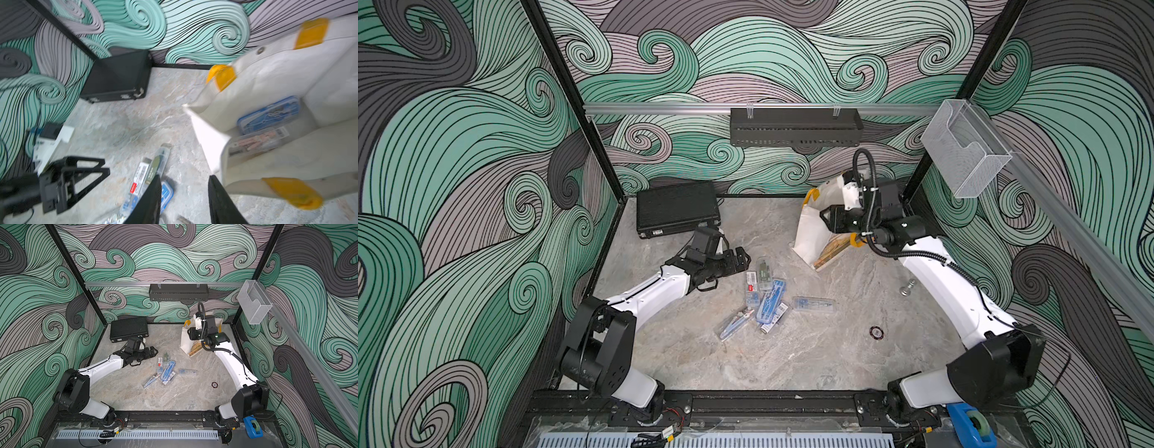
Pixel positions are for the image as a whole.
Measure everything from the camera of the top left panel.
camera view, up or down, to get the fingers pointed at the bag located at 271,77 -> up
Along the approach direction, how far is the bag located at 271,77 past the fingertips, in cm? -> ~18.2 centimetres
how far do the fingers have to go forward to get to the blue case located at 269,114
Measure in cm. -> ~21.3 centimetres
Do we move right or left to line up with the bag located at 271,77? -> right
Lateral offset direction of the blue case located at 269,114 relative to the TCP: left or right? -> right
